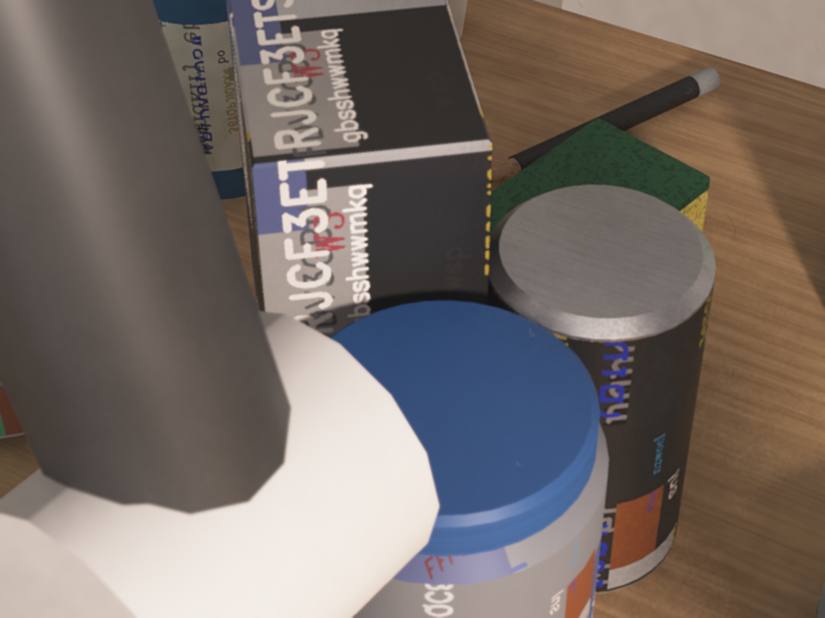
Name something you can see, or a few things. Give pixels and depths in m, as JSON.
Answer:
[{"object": "pen", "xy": [621, 117], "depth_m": 0.720}]

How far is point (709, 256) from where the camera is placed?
0.49 m

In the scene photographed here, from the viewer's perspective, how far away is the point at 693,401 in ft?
1.68

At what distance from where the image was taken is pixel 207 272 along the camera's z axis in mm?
312

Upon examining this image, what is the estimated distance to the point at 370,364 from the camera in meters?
0.45

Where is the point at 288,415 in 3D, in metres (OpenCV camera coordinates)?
(-0.025, 0.021, 0.342)

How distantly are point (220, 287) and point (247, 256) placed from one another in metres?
0.36

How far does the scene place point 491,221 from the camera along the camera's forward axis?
64.2 centimetres

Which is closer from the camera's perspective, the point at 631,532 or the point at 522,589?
the point at 522,589

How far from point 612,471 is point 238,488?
0.20 meters

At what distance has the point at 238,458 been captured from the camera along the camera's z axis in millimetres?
327

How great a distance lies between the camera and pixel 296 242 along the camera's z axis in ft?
1.50

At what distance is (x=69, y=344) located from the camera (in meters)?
0.30

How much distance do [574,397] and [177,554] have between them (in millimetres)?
148

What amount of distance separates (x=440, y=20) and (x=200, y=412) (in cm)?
20.0

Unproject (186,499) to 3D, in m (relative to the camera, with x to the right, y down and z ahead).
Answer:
(-0.043, 0.036, 0.324)

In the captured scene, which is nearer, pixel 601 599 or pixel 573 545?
pixel 573 545

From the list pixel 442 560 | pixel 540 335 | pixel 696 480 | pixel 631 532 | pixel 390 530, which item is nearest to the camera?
pixel 390 530
